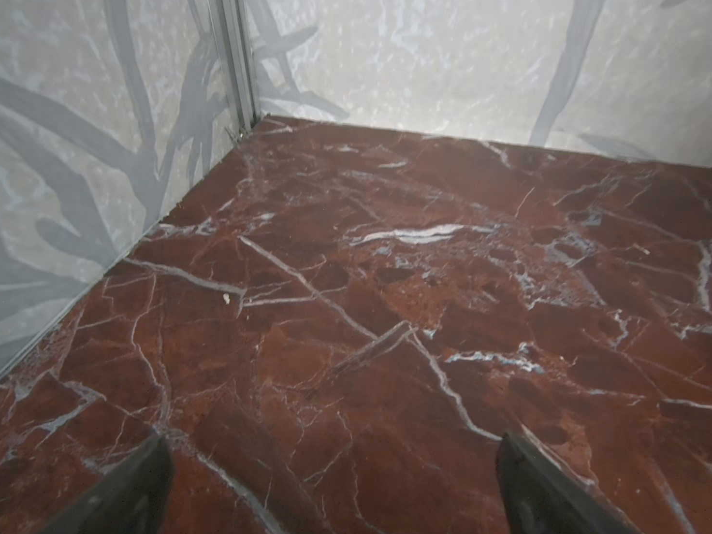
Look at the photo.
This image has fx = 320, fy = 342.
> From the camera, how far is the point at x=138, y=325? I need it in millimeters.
202 millimeters
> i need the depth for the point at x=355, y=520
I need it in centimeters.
14.3 centimeters
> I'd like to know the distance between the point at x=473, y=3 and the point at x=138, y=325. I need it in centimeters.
43.1 centimeters
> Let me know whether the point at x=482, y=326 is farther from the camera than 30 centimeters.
no
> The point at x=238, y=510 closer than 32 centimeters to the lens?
yes
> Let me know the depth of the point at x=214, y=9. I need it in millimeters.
373 millimeters
